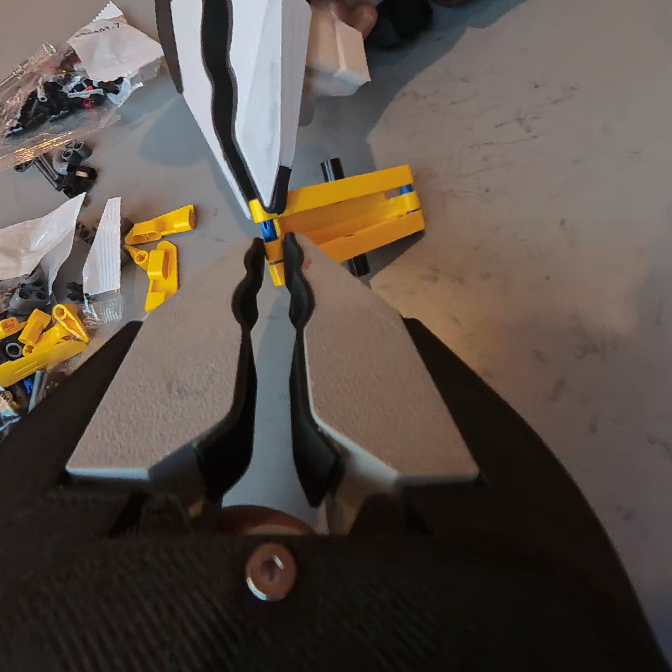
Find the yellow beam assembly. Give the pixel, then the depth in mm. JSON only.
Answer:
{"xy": [349, 214], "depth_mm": 160}

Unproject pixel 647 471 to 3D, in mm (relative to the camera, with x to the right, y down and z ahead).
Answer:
(91, 38, 149)

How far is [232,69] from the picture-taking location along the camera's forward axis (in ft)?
0.403

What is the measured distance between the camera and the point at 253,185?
0.132 m

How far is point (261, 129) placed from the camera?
123 mm

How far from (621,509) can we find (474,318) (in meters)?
0.069

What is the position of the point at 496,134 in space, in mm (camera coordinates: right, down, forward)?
(70, -91, 188)

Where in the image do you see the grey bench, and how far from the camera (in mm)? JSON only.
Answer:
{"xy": [560, 265], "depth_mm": 169}

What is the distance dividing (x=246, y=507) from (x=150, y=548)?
0.111m

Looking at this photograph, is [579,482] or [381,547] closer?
[381,547]

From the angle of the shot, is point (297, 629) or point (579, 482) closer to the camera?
point (297, 629)

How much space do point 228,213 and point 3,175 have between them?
0.546 ft

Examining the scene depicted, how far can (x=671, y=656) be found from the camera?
0.450 feet

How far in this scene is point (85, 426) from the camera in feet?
0.225

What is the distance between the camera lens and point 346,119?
0.203 metres

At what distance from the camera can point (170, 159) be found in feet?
0.696

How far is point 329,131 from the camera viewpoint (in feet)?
0.662

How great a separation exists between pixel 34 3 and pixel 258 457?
1.338 ft
